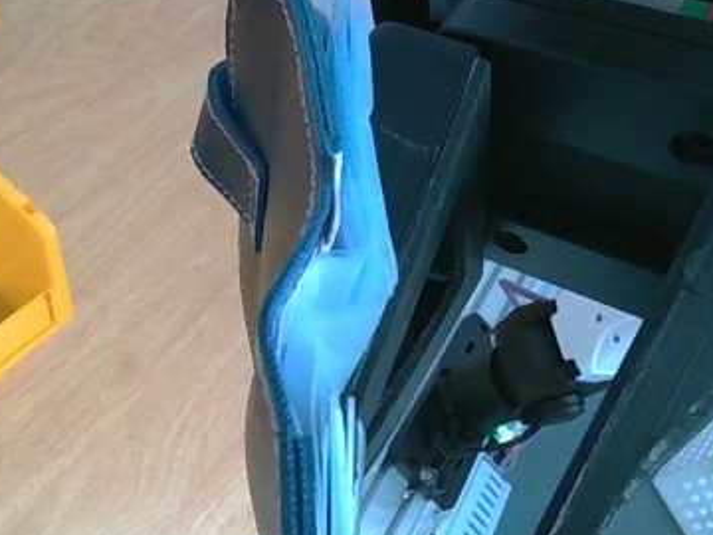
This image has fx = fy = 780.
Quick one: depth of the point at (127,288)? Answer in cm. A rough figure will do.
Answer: 52 centimetres
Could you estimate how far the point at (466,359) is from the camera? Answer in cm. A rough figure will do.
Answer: 67 centimetres
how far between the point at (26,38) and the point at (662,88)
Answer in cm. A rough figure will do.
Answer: 54 centimetres
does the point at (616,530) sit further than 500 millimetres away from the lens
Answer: yes
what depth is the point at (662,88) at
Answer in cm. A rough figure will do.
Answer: 12 centimetres
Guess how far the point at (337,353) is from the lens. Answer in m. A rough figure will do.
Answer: 0.10 metres
